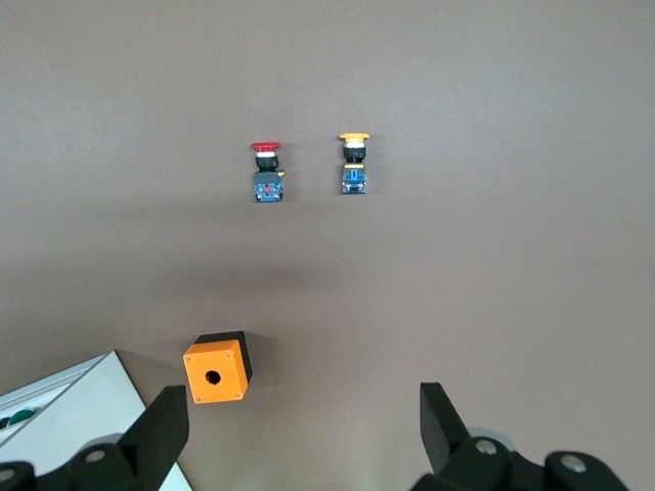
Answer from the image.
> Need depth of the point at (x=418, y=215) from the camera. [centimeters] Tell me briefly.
Looks like 54.8 cm.
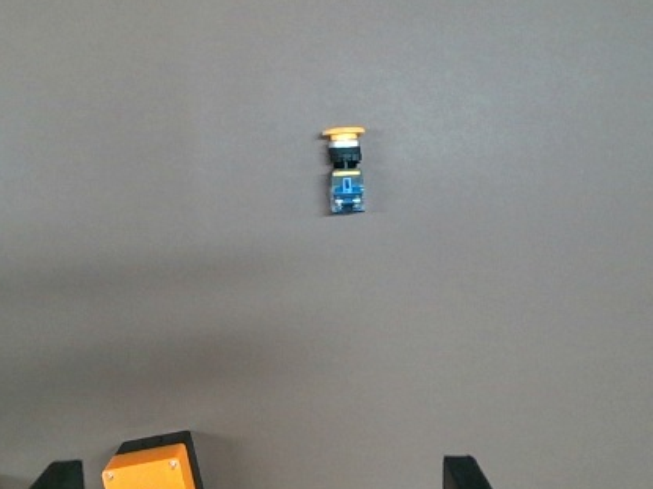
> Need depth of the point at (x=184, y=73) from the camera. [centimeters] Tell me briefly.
Looks like 56.3 cm.
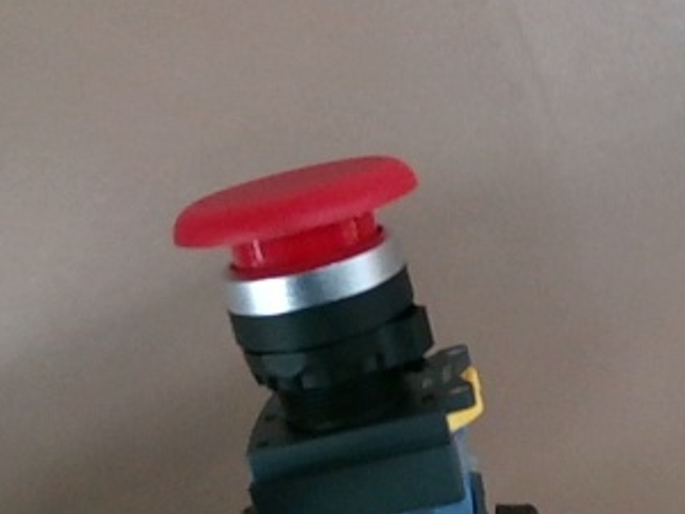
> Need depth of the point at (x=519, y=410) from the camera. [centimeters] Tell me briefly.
Looks like 42.5 cm.
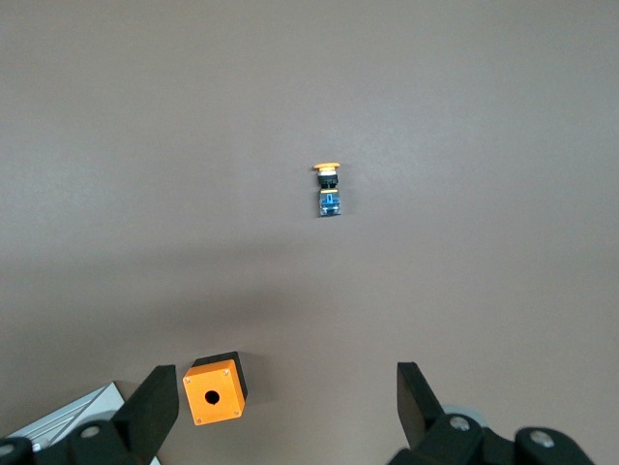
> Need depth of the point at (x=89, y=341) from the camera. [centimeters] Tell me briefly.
Looks like 60.4 cm.
